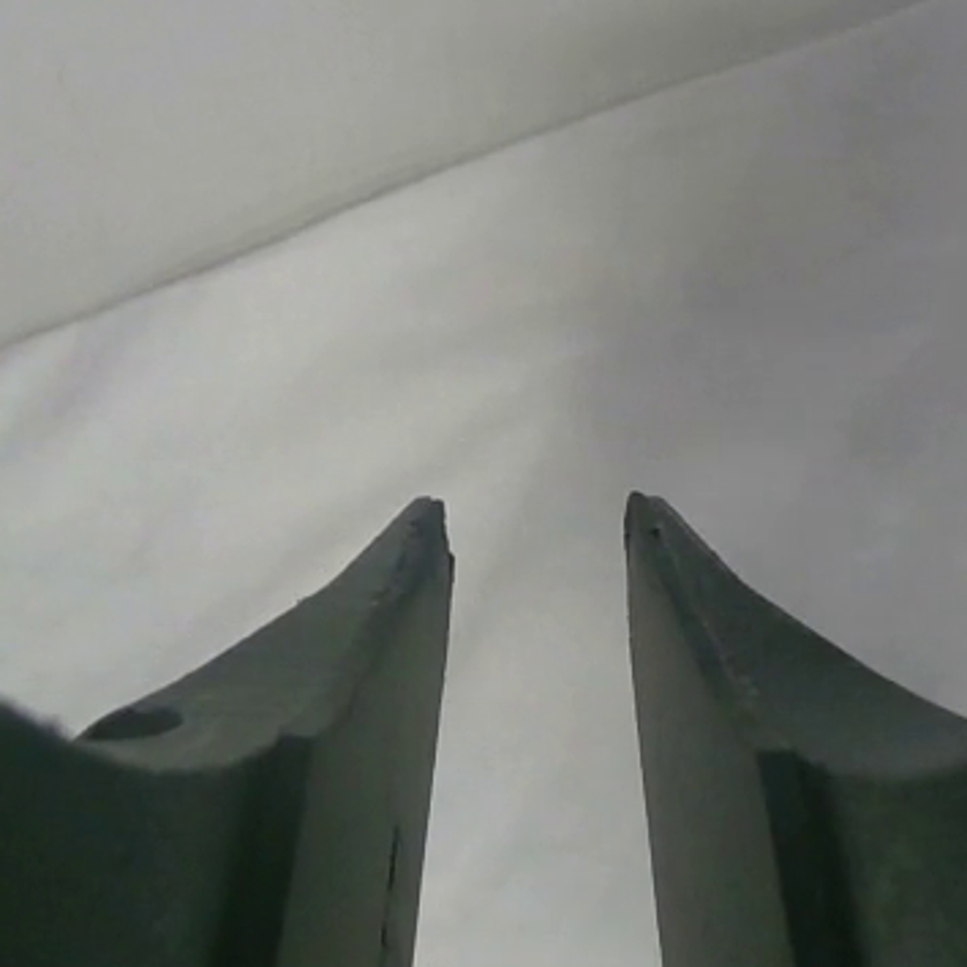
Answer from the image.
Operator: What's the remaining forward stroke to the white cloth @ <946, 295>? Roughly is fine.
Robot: 3 cm.
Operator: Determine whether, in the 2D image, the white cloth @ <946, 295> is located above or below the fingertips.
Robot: Above.
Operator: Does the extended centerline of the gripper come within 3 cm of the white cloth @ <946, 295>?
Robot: No.
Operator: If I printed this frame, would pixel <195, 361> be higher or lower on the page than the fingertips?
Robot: Higher.
